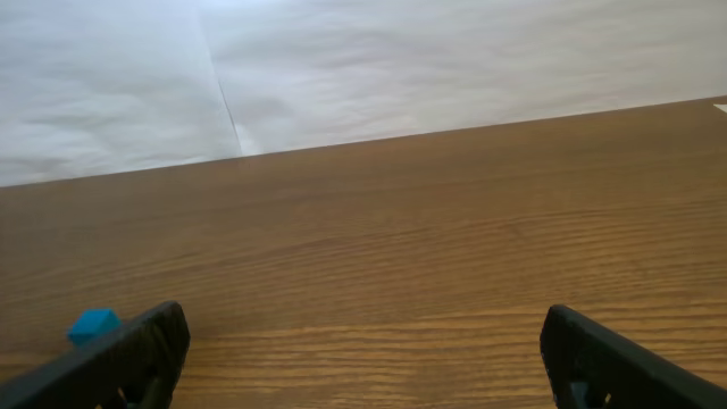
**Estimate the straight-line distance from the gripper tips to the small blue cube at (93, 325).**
32.5 centimetres

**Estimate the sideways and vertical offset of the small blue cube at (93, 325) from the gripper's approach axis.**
23.4 centimetres to the left, 16.5 centimetres down

